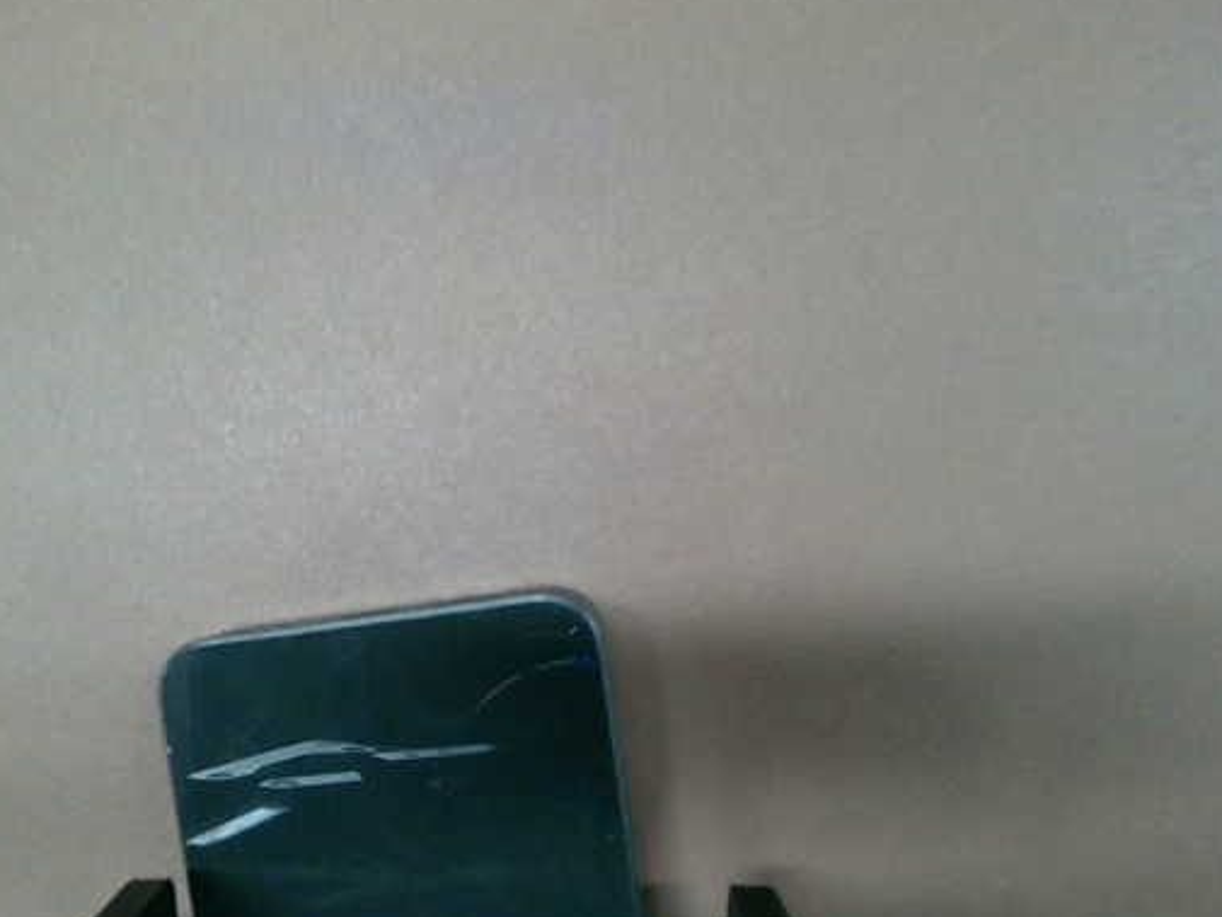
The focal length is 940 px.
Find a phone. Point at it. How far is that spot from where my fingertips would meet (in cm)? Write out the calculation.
Where the fingertips would meet: pixel (459, 908), depth ≈ 16.4 cm
Phone: pixel (400, 780), depth ≈ 14.9 cm
Ahead = object depth - fingertip depth = 14.9 - 16.4 = -1.5 cm
Right of the fingertips ≈ -0.9 cm
Down from the fingertips ≈ -2.6 cm
Straight-line distance = sqrt(ahead^2 + right^2 + down^2) = sqrt((-1.5)^2 + (-0.9)^2 + (-2.6)^2) = 3.1 cm
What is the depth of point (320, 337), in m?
0.162
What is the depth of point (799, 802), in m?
0.155
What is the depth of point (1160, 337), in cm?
14.8
